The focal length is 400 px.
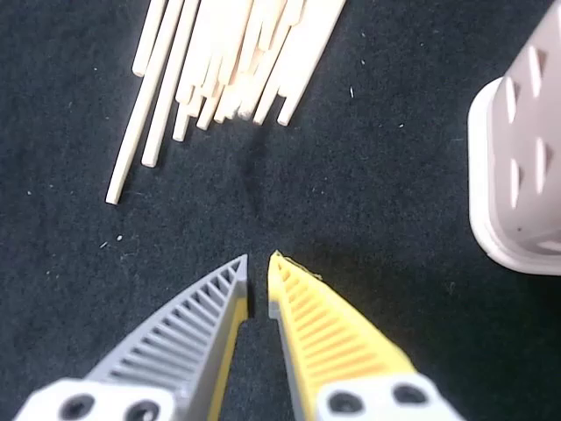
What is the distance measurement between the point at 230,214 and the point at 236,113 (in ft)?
0.140

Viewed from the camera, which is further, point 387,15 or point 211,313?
point 387,15

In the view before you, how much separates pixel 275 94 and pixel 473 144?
7.7 cm

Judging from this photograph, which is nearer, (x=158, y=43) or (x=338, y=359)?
(x=338, y=359)

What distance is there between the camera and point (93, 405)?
71 mm

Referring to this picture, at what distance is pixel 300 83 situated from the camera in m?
0.160

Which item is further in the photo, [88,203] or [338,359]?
[88,203]

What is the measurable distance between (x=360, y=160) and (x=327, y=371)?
9.0 cm

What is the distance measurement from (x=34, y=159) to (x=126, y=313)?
3.24 inches

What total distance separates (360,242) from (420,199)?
2.7 centimetres

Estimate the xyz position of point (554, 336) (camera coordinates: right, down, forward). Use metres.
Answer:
(0.093, 0.043, 0.131)

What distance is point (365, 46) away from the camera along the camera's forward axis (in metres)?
0.164

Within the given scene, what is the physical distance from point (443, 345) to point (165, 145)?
13.0 cm

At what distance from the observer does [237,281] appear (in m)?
0.114

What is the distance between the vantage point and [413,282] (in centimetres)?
14.1

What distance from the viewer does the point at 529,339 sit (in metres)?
0.132

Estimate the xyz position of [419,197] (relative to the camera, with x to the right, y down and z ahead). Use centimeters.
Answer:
(5.5, -0.3, 14.7)

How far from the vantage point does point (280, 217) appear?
15.4 centimetres

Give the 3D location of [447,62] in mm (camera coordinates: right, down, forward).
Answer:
(69, -56, 157)

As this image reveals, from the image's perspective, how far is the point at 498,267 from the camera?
0.453 feet

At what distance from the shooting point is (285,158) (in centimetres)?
15.9
